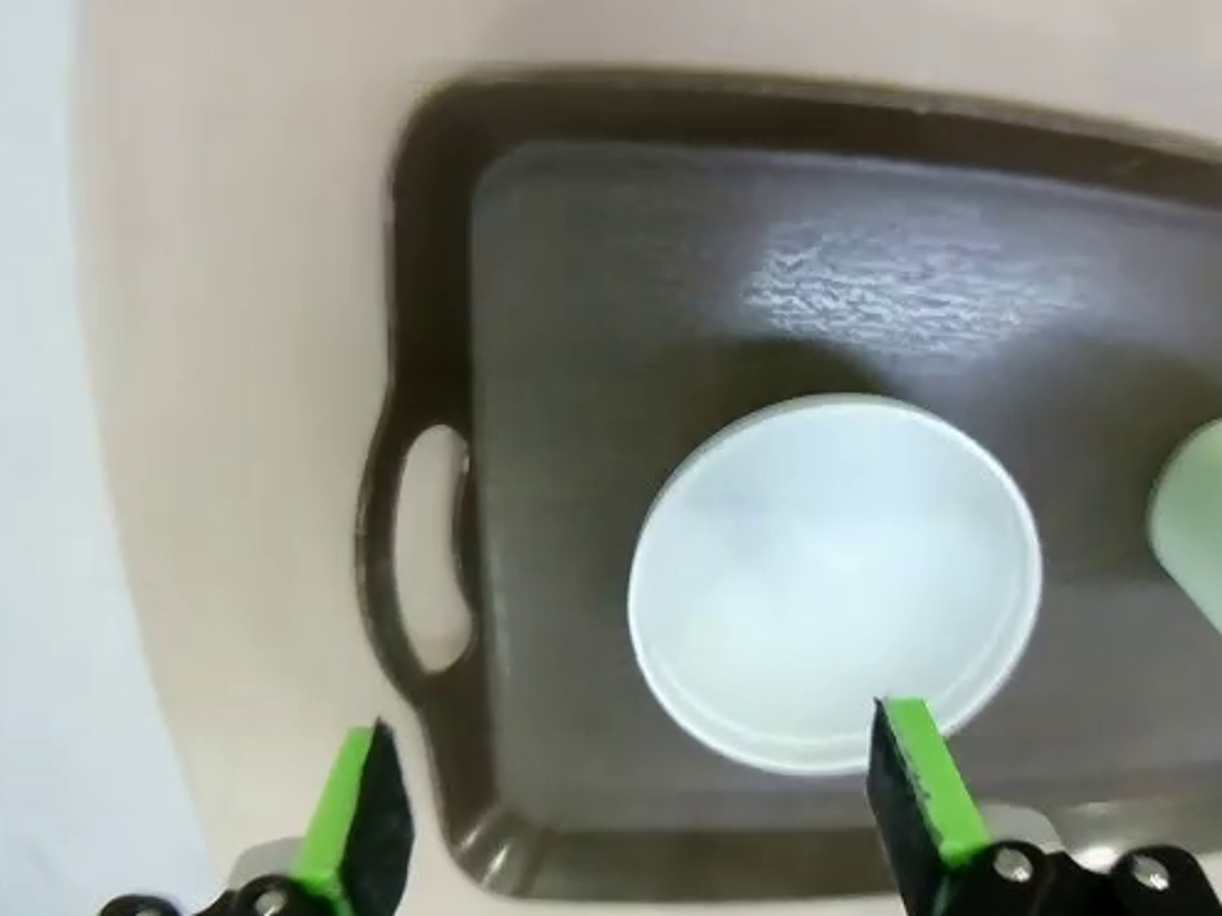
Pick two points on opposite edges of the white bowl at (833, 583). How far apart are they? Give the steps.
Real size ~ 11.3 cm
Edge pixels: (640, 672), (1021, 496)
Apparent size = sqrt((1021 - 640)**2 + (672 - 496)**2) = 420 px
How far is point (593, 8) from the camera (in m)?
0.23
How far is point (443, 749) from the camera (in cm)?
29.5
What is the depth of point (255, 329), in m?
0.26
